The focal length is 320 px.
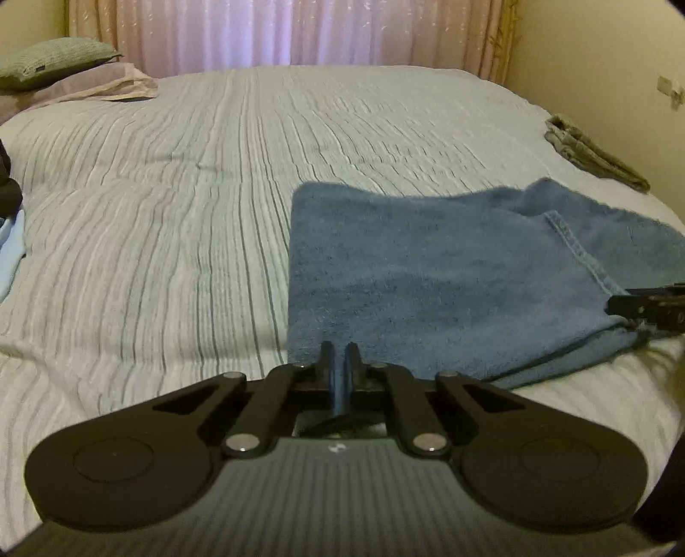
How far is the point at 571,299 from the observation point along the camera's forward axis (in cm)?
19.6

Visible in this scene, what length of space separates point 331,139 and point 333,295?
1.041ft

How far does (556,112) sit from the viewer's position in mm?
1315

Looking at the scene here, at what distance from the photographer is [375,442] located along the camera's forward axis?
2.52 inches

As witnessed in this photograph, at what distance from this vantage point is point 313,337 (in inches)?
6.46

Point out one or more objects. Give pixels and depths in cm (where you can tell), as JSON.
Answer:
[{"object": "green pillow", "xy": [51, 59]}, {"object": "striped bedspread", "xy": [171, 214], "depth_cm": 26.3}, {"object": "folded olive-grey cloth", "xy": [595, 150], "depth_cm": 49.2}]

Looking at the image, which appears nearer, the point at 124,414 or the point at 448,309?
the point at 124,414

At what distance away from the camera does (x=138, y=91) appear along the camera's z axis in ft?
1.939

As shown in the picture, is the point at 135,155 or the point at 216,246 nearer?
the point at 216,246

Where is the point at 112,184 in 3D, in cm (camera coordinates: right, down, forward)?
(-26.5, -11.7, 29.8)

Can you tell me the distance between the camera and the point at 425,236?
0.232m

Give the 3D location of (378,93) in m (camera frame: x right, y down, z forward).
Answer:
(0.100, -0.456, 0.672)

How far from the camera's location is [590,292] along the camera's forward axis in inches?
7.99

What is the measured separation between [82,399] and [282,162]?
12.84 inches

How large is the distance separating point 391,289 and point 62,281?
248 mm

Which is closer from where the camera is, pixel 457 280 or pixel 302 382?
pixel 302 382

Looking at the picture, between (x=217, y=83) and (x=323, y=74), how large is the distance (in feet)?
1.014

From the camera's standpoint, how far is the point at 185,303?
189mm
